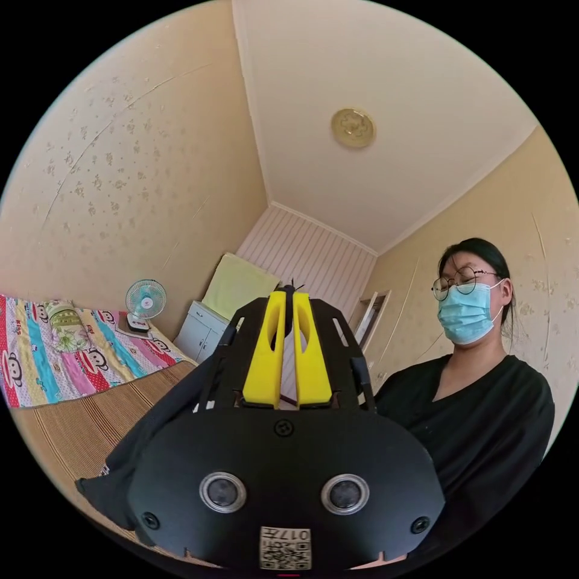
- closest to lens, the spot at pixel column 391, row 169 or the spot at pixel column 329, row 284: The spot at pixel column 391, row 169.
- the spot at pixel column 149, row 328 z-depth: 1.25 meters.
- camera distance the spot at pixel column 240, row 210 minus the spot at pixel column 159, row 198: 1.31 meters.
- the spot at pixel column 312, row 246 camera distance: 3.01 meters.
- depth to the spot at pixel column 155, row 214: 1.08 meters.
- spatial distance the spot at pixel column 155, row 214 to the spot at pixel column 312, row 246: 2.48 meters.
